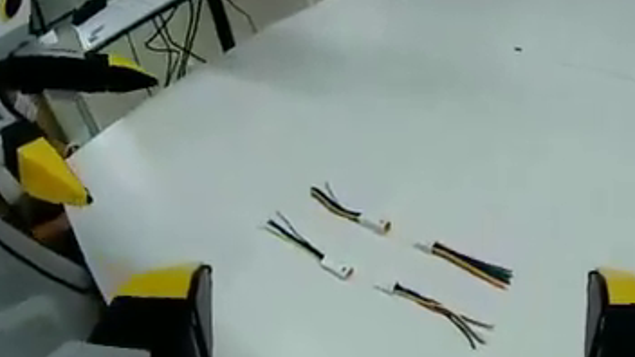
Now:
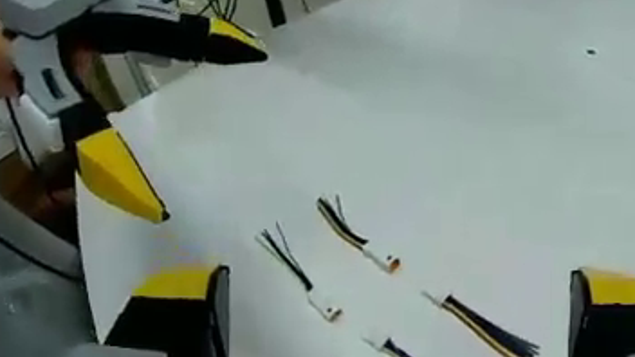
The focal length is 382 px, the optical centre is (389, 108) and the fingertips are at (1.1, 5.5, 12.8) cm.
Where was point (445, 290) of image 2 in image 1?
[432, 240]
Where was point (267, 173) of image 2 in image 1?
[258, 172]
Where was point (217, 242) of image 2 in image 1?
[223, 236]
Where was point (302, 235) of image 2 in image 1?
[304, 218]
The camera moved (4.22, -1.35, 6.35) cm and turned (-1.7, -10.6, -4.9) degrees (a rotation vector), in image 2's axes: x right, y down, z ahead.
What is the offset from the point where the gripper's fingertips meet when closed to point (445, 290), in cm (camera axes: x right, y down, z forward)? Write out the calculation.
Same point in image 1: (432, 240)
Lens distortion: too large to triangulate
Depth by eye ≈ 21.9 cm
Right of the camera ≈ 3.5 cm
Down from the camera ≈ 11.5 cm
Offset = (right, down, depth) - fingertips = (3.5, 11.5, 21.9) - (1.1, 5.5, 12.8) = (2.4, 6.0, 9.1) cm
Between the fingers? no
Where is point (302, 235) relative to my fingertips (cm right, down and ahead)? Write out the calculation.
Same point in image 1: (304, 218)
Lens distortion: small
With the camera's turn undone = (304, 218) rotated by (1.7, 10.6, 4.9) degrees = (368, 199)
Shift in x = 368 - 302 = 66 px
Pixels from centre = 368 - 389 = -21 px
Depth = (focal length · move right - pixels from centre · move ahead) / shift = (382 · 4.22 - (-21) · 6.35) / 66 = (1612.04 - (-133.35)) / 66 = 1745.39 / 66 = 26.4 cm
Right of the camera ≈ -6.4 cm
Down from the camera ≈ 9.3 cm
Offset = (right, down, depth) - fingertips = (-6.4, 9.3, 26.4) - (1.1, 5.5, 12.8) = (-7.5, 3.8, 13.6) cm
Between the fingers? no
